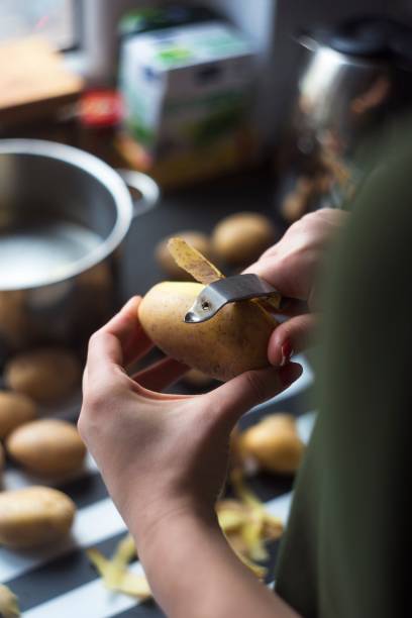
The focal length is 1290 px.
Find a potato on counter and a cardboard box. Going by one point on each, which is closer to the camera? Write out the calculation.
Potato on counter: pixel (46, 447), depth ≈ 111.4 cm
Cardboard box: pixel (189, 96), depth ≈ 145.7 cm
Compare the depths: 111.4 < 145.7
Answer: potato on counter
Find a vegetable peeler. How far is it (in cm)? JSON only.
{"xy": [230, 296], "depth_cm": 82.4}
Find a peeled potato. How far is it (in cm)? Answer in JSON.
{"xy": [209, 336], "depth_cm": 86.5}
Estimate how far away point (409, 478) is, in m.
0.65
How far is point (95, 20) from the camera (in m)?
1.55
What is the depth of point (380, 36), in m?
1.35
